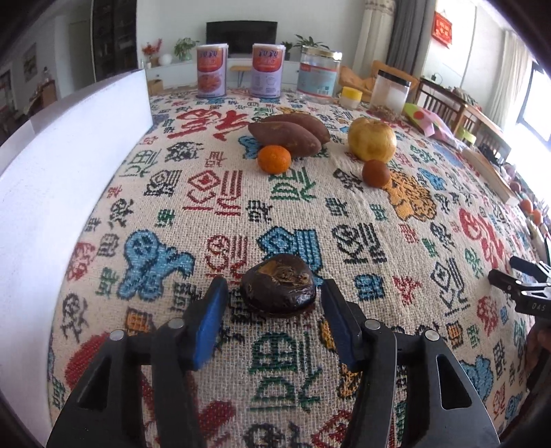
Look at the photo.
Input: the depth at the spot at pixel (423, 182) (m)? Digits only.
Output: 0.238
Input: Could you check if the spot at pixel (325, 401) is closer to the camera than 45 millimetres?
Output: no
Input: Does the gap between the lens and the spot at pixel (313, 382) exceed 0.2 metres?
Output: no
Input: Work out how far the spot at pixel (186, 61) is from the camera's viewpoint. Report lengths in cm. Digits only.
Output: 186.6
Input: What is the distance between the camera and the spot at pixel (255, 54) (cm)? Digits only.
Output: 30.3
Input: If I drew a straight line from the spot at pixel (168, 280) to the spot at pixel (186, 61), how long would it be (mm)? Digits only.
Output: 2900
